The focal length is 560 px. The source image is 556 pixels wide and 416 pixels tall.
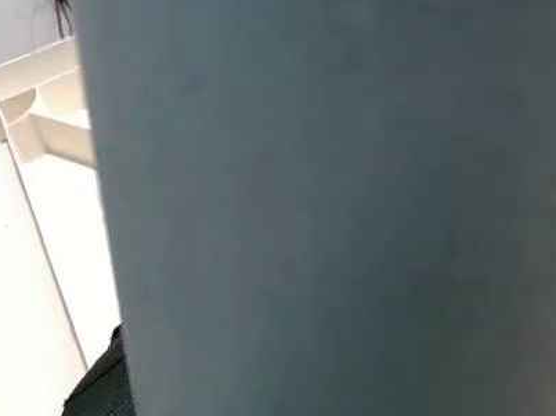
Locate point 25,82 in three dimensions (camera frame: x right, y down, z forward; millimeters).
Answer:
(-183, -91, 397)

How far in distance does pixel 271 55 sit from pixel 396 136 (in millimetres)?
11

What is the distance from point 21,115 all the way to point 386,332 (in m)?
0.382

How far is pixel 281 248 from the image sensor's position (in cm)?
4.8

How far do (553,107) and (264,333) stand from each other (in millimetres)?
30

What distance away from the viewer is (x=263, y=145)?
0.150 feet

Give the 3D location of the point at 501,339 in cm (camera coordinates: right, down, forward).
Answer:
(2.0, 1.2, 5.1)

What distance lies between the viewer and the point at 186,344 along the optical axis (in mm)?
55

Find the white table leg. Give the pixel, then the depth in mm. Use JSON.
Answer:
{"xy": [363, 219], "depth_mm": 47}

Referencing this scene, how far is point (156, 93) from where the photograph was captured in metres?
0.047

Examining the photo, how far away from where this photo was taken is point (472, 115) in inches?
1.72

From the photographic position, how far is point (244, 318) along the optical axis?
0.169 ft

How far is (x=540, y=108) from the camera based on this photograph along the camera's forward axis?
0.044m

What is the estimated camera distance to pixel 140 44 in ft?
0.153
